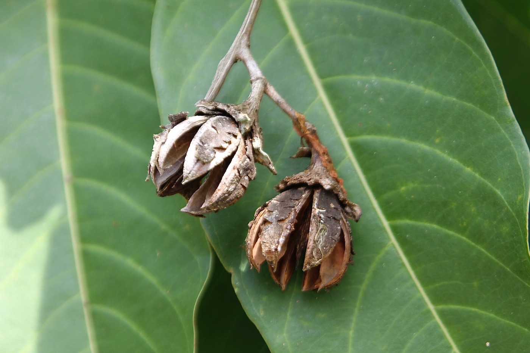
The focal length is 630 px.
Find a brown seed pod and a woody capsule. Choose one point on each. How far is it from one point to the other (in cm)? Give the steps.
Brown seed pod: pixel (207, 157), depth: about 10.1 cm
Woody capsule: pixel (306, 226), depth: about 10.9 cm
Offset across the image: about 2.0 cm
Depth offset = 10.9 - 10.1 = 0.8 cm
Straight-line distance = sqrt(offset across the image^2 + depth offset^2) = sqrt(2.0^2 + 0.8^2) = 2.2 cm
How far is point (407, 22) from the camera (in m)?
0.12
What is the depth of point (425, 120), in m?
0.12
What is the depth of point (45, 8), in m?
0.13
